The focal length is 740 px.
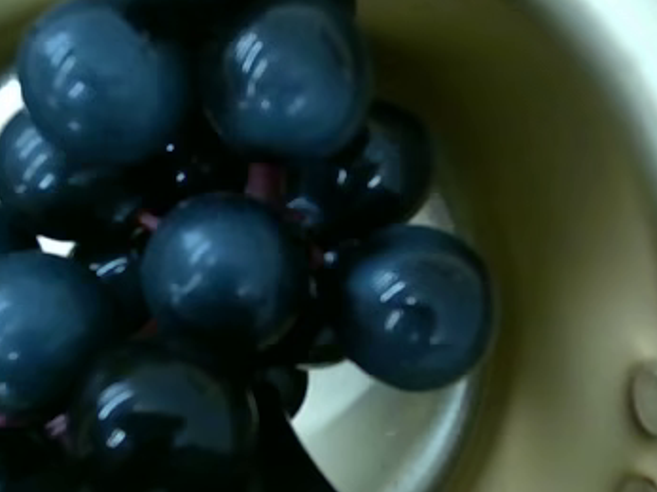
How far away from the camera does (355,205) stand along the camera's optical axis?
0.11 metres

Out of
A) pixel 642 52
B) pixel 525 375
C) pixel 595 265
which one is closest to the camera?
pixel 642 52

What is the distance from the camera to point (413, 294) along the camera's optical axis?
0.317 feet

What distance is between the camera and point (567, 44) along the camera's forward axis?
0.273 ft

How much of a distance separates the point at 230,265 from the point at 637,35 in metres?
0.05

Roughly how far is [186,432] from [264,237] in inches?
1.05

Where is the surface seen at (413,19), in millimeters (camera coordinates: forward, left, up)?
(113, -13, 35)

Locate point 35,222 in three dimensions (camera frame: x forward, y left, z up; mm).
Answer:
(108, 44, 4)

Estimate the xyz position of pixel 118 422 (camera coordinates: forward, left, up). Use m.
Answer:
(0.078, 0.023, -0.019)

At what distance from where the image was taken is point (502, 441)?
0.461 feet

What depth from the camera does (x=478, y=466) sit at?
0.15m

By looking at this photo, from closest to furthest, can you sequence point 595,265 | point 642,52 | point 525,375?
point 642,52 < point 595,265 < point 525,375

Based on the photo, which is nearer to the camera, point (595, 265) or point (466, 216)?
point (595, 265)

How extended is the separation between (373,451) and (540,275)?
55 millimetres

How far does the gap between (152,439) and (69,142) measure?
0.04 metres

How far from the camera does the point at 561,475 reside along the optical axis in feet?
0.39

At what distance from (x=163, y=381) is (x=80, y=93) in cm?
3.7

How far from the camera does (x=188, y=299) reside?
0.300 feet

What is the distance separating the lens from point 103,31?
0.292ft

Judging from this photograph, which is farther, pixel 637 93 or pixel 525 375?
pixel 525 375

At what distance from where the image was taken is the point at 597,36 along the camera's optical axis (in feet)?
0.26

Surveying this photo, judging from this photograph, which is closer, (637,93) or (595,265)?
(637,93)
